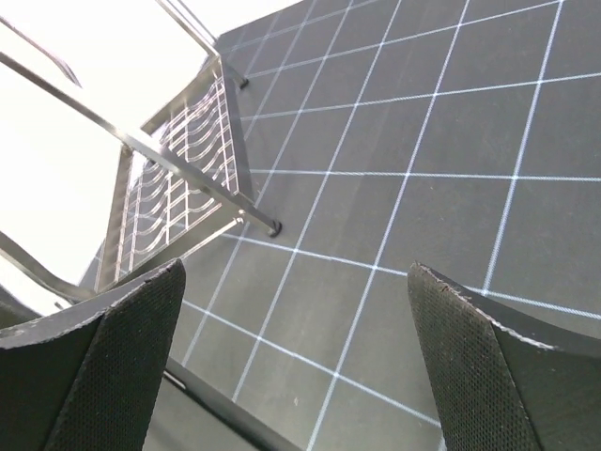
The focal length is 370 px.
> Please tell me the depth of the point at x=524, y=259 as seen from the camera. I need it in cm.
29.2 centimetres.
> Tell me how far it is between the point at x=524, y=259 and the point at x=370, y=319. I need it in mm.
140 millimetres.
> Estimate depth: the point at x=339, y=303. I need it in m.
0.374 metres.
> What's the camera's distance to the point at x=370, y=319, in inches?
13.7 inches.
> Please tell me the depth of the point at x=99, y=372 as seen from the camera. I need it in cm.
8.8 centimetres.
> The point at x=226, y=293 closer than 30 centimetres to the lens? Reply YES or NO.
NO.
